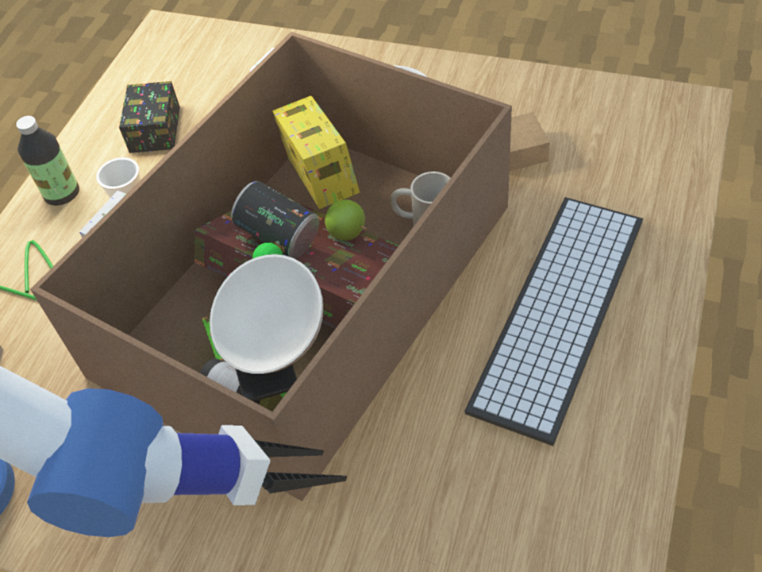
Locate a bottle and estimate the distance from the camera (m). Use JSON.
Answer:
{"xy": [46, 163], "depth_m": 1.550}

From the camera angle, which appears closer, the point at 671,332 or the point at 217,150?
the point at 671,332

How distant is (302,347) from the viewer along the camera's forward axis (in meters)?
1.20

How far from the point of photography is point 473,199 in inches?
54.23

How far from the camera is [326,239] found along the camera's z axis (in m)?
1.42

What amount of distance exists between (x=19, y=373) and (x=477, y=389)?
0.69 meters

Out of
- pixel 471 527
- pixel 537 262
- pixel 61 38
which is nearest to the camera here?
pixel 471 527

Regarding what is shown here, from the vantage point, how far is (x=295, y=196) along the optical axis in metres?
1.59

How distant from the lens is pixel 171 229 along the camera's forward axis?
1427mm

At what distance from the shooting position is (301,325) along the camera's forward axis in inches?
48.10

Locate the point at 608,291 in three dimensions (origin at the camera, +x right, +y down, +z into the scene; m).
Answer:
(0.342, 0.008, 1.401)

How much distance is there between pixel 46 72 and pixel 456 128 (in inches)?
78.08

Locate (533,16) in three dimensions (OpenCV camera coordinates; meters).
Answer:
(0.483, -0.856, 2.956)

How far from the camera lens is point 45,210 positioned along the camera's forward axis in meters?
1.62

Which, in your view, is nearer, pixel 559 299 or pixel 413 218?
pixel 559 299

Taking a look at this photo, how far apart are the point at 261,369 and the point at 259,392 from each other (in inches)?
1.17

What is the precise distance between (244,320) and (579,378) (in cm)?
47.6

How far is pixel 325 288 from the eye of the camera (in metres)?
1.31
